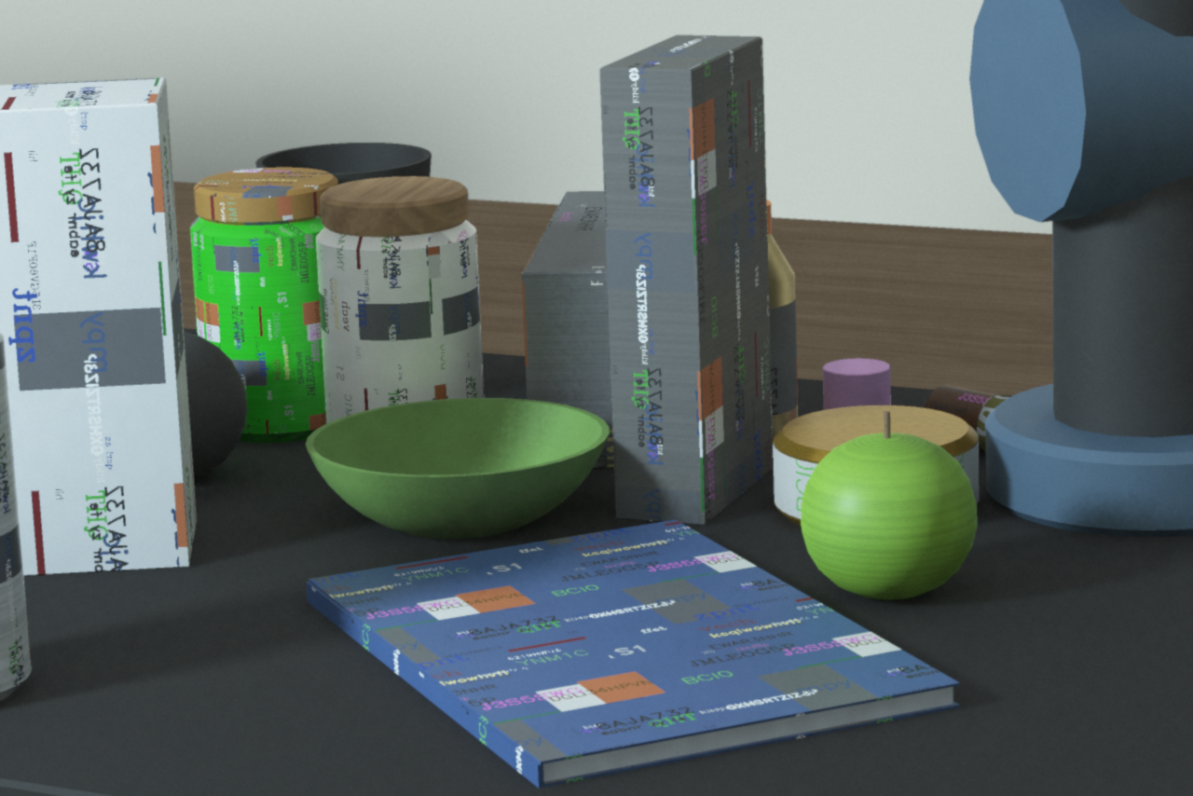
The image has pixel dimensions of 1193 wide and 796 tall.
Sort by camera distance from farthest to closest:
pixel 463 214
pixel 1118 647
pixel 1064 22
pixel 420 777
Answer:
pixel 463 214 → pixel 1064 22 → pixel 1118 647 → pixel 420 777

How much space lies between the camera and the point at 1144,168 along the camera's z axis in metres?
1.361

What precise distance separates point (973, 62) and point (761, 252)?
12.3 centimetres

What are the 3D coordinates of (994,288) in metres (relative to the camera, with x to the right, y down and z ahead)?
(0.663, -0.182, 5.722)

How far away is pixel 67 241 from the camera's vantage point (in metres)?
1.356

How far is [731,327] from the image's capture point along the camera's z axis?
143.9 cm

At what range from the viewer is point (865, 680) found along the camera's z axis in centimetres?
120.0

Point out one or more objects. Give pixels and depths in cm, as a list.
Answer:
- bowl (459, 450): 148.9 cm
- book (623, 651): 124.1 cm

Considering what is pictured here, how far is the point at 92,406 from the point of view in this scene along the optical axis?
4.506ft

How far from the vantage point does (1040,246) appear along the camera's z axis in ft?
19.785

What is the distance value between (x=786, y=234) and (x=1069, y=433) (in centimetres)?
481.6

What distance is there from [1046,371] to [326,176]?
12.047ft

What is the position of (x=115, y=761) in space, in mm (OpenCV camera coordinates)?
(-164, 124, 1175)

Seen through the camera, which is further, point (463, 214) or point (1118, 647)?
point (463, 214)

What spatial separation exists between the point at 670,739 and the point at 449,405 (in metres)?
0.370

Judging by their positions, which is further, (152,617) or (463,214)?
(463,214)

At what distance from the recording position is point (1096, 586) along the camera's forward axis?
1.324 metres

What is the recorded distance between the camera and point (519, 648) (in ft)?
4.097
